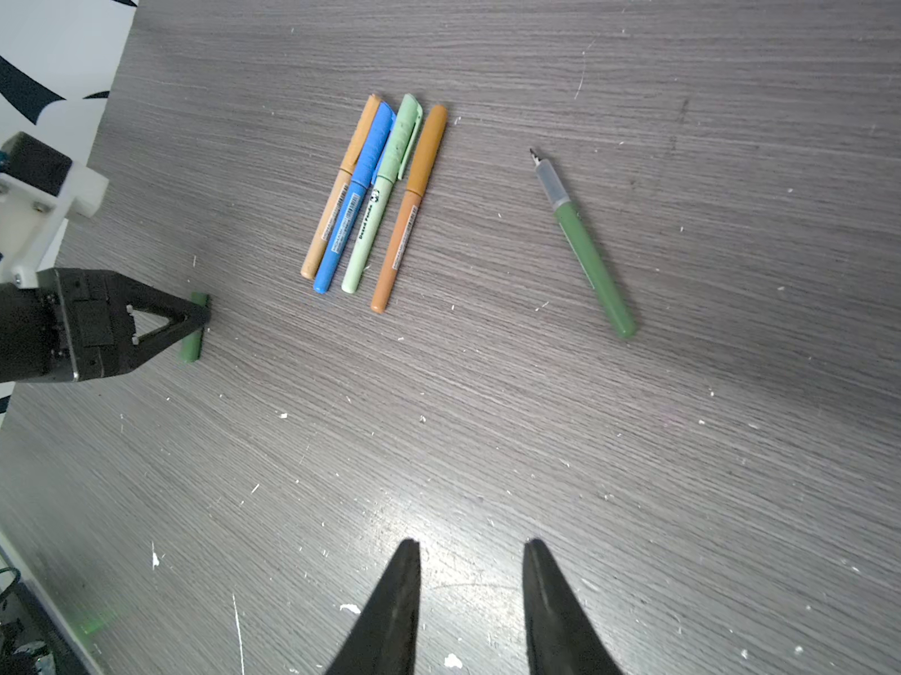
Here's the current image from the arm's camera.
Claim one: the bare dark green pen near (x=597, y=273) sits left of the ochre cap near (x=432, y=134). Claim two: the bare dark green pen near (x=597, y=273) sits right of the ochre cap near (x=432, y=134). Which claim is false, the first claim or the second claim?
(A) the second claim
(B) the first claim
B
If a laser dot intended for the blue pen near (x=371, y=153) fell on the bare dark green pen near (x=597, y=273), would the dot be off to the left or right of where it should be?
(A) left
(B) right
B
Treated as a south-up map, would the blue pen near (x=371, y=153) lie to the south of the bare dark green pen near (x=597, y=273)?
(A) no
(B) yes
B
